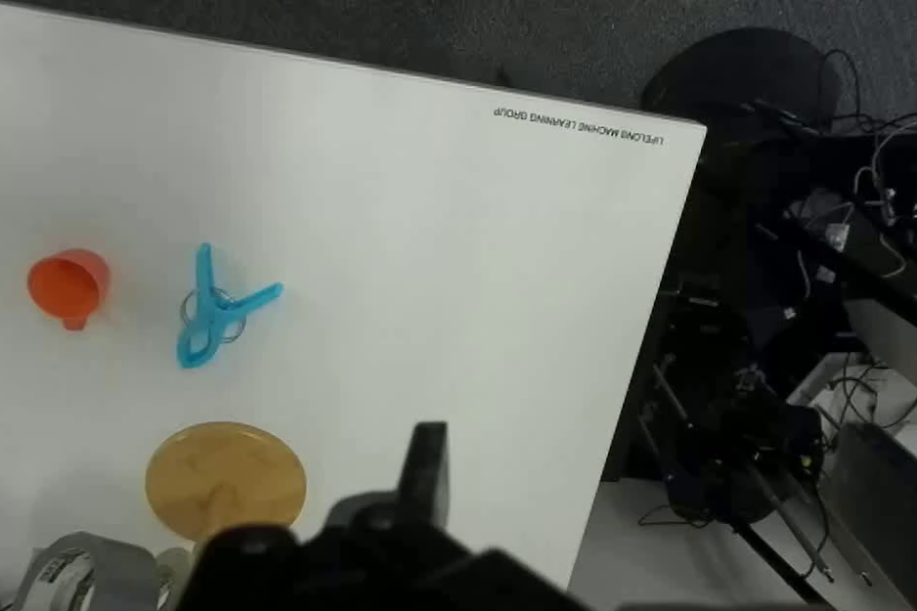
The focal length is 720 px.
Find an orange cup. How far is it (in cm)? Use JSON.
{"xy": [68, 277], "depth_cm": 60.7}
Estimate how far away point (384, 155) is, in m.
0.624
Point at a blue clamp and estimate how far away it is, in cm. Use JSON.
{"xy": [220, 311], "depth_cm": 65.6}
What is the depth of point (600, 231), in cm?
68.3
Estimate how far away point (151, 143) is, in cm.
59.7
